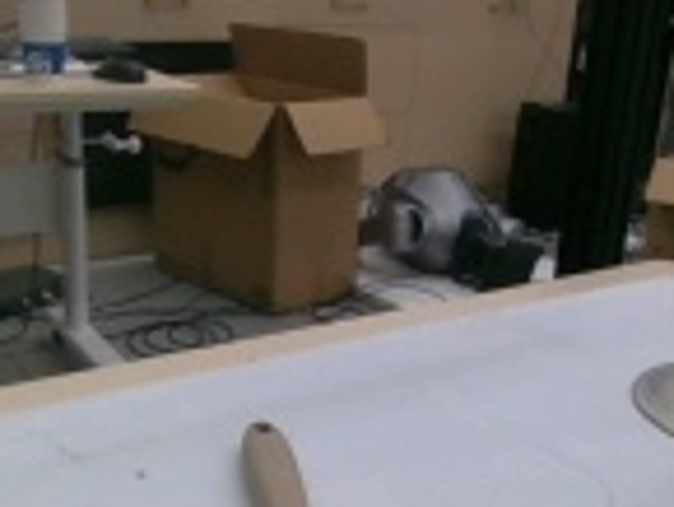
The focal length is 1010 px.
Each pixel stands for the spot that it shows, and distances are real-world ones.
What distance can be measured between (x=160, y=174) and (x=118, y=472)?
2.40m

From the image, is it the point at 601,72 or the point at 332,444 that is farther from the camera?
the point at 601,72

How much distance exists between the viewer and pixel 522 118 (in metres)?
3.59

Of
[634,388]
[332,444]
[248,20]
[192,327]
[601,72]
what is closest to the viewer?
[332,444]

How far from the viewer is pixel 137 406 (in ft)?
1.74

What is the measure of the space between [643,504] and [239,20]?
8.748 ft

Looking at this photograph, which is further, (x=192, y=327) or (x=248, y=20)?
(x=248, y=20)

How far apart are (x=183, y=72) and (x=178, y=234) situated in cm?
47.5

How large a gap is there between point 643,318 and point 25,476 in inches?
17.80

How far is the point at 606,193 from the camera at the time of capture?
1.65m

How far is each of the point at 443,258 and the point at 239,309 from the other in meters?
0.60

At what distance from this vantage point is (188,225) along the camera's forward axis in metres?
2.77

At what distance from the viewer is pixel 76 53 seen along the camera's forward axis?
77.83 inches

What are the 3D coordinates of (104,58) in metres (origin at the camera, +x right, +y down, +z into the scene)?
(-0.450, -0.373, 1.991)

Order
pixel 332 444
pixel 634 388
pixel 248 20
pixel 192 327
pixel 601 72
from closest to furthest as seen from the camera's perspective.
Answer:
pixel 332 444, pixel 634 388, pixel 601 72, pixel 192 327, pixel 248 20

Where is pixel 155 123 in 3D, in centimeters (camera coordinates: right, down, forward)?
(-47.1, -33.2, 265.9)

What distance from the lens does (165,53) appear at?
2879 mm

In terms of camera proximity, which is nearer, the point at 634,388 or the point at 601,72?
the point at 634,388

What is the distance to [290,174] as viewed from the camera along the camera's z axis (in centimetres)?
248.8

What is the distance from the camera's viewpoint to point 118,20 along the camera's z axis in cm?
278.0

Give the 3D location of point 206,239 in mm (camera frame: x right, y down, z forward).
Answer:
(-349, -33, 2712)

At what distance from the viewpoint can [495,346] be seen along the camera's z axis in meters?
0.65

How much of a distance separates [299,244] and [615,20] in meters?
1.16
